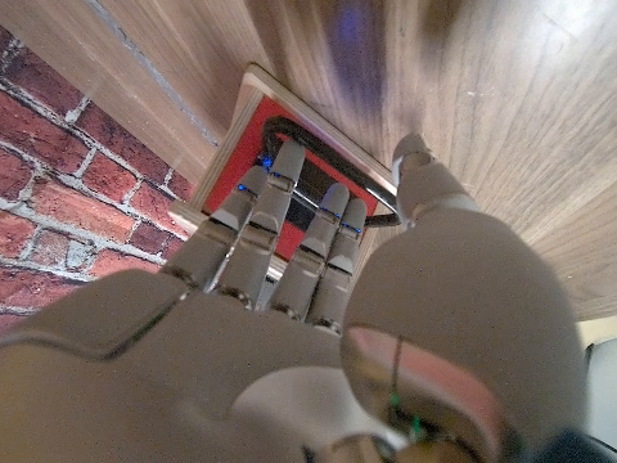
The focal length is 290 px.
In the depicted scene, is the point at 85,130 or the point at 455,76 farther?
the point at 85,130

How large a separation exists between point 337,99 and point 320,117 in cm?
2.4

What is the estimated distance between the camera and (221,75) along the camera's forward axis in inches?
9.14

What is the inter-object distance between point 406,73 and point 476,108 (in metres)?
0.039

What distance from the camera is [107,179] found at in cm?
53.3

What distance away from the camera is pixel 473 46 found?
12.1 centimetres

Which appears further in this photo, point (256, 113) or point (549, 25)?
point (256, 113)

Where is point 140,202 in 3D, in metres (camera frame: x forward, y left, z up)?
(0.601, 0.344, 0.054)

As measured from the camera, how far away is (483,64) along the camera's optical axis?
0.125m

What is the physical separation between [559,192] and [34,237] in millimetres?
652

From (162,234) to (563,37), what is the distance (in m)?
0.715

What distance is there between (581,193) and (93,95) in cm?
58.8

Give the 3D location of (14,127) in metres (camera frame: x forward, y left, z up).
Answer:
(0.413, 0.405, 0.131)

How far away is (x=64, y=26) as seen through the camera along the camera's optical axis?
0.292m

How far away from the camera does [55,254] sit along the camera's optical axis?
1.625 feet

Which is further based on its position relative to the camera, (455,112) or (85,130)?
(85,130)

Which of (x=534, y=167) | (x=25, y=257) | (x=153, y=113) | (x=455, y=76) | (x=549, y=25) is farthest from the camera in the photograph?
(x=25, y=257)

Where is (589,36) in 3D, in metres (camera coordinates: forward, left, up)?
(0.099, -0.099, 0.063)

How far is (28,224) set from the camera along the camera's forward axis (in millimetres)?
454

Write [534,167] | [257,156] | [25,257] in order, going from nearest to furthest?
[534,167] → [257,156] → [25,257]

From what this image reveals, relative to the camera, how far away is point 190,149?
17.91 inches

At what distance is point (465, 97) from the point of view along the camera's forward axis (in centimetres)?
14.3

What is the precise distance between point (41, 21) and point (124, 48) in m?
0.114
